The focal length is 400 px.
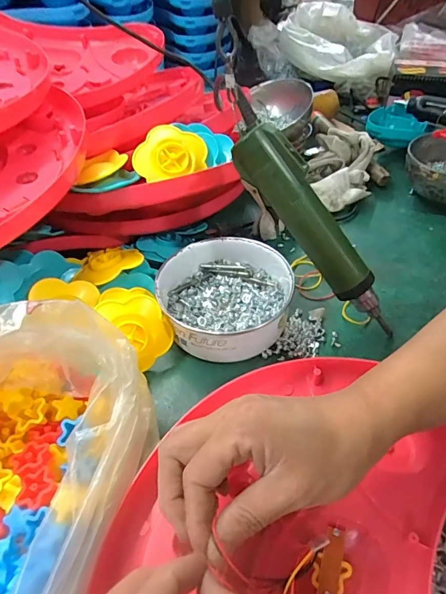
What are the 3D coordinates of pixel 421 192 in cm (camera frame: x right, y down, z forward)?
(27.7, -14.6, 56.0)

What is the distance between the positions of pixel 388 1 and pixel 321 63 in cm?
23.1

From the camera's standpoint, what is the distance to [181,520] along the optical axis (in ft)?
0.737

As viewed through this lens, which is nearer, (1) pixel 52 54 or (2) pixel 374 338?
(2) pixel 374 338

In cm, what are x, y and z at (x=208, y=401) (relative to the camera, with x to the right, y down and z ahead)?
(-1.2, 8.7, 33.4)

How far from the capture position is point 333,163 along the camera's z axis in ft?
1.980

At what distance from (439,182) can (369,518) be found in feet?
1.397

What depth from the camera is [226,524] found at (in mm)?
213

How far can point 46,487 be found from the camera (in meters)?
0.268

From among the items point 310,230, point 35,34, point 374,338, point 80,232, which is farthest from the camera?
point 35,34

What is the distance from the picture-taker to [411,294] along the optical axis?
461 millimetres

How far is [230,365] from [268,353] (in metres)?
0.041

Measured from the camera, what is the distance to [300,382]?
1.150 feet

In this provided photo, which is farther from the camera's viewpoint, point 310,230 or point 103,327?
point 310,230

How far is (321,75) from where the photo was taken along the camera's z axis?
30.98 inches

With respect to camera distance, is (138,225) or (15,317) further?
(138,225)

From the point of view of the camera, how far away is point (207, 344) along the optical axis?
0.390 m

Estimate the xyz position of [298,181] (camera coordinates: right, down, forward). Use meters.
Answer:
(0.070, -0.106, 0.368)

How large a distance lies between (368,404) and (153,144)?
34.0 centimetres

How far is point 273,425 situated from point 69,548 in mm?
142

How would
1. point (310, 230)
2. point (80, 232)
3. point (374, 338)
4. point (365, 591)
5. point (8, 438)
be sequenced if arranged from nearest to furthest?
1. point (365, 591)
2. point (8, 438)
3. point (310, 230)
4. point (374, 338)
5. point (80, 232)

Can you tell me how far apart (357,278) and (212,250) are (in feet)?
0.549

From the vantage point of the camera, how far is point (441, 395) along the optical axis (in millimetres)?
250
